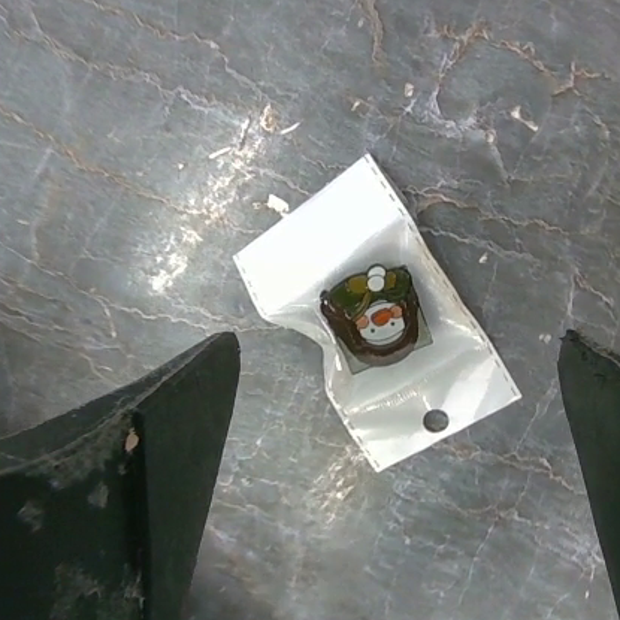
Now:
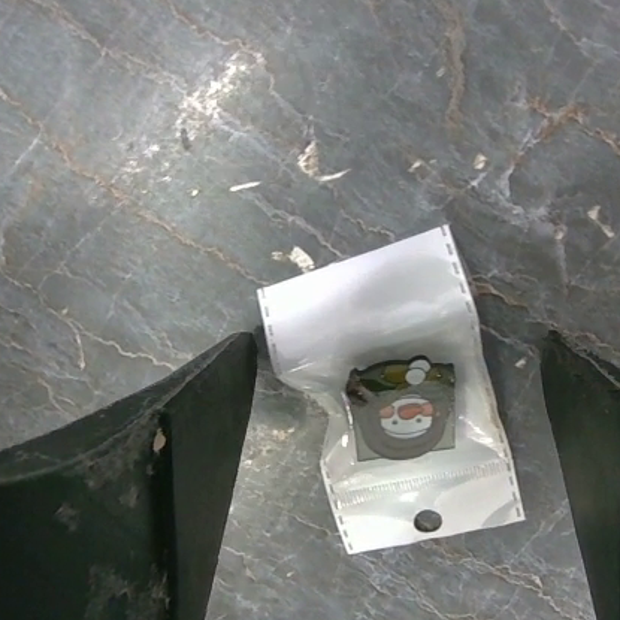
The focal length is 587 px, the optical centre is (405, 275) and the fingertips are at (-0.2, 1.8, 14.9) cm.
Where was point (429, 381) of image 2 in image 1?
[389, 285]
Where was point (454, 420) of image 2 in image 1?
[424, 315]
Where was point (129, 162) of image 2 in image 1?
[124, 152]
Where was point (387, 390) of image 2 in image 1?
[357, 303]
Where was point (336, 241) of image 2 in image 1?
[303, 182]
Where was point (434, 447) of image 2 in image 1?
[414, 346]
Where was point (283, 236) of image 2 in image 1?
[258, 188]
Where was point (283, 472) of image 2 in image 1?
[297, 399]
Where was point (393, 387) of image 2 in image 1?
[361, 298]
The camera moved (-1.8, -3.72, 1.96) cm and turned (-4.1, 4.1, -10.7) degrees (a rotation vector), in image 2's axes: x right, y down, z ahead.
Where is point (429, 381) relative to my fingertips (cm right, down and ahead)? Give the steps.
Match in image 1: (389, 285)
Lens distortion: small
Corrected for the turn = (389, 285) rotated by (4.1, -4.1, 10.7) degrees = (349, 236)
Shift in y = 236 - 381 = -145 px
Pixels from centre = 236 - 275 = -39 px
Depth = (focal length * move down - pixels from centre * move ahead) / shift = (587 * (-3.72) - (-39) * 1.96) / (-145) = (-2183.64 - (-76.44)) / (-145) = -2107.2 / (-145) = 14.5 cm
Right of the camera = (x - centre x) * depth / focal length = (429 - 405) * 14.5 / 587 = 0.6 cm
Down from the camera = (y - centre y) * depth / focal length = (381 - 275) * 14.5 / 587 = 2.6 cm
From the fingertips = (right, down, depth) - fingertips = (0.6, 2.6, 14.5) - (-0.2, 1.8, 14.9) = (0.8, 0.8, -0.4) cm
Would closing now pinch that exact spot? yes
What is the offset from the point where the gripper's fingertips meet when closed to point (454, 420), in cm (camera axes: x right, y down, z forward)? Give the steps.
Match in image 1: (424, 315)
Lens distortion: small
Corrected for the turn = (424, 315) rotated by (4.1, -4.1, 10.7) degrees = (378, 272)
Shift in y = 272 - 420 = -148 px
Pixels from centre = 272 - 275 = -3 px
Depth = (focal length * move down - pixels from centre * move ahead) / shift = (587 * (-3.72) - (-3) * 1.96) / (-148) = (-2183.64 - (-5.88)) / (-148) = -2177.76 / (-148) = 14.7 cm
Right of the camera = (x - centre x) * depth / focal length = (454 - 405) * 14.7 / 587 = 1.2 cm
Down from the camera = (y - centre y) * depth / focal length = (420 - 275) * 14.7 / 587 = 3.6 cm
From the fingertips = (right, down, depth) - fingertips = (1.2, 3.6, 14.7) - (-0.2, 1.8, 14.9) = (1.4, 1.8, -0.2) cm
Would closing now pinch that exact spot? yes
